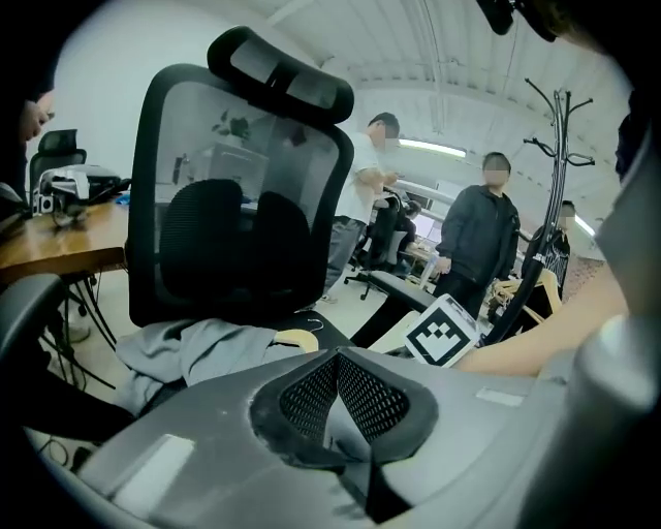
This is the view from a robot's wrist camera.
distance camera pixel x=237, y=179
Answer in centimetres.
approximately 25.4 cm

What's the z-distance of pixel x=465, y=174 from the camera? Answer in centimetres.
approximately 238.1 cm

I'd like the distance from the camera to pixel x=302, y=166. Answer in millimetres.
approximately 349 mm

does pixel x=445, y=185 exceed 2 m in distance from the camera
yes

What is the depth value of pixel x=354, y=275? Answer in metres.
approximately 2.205 m

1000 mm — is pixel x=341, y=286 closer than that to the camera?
no

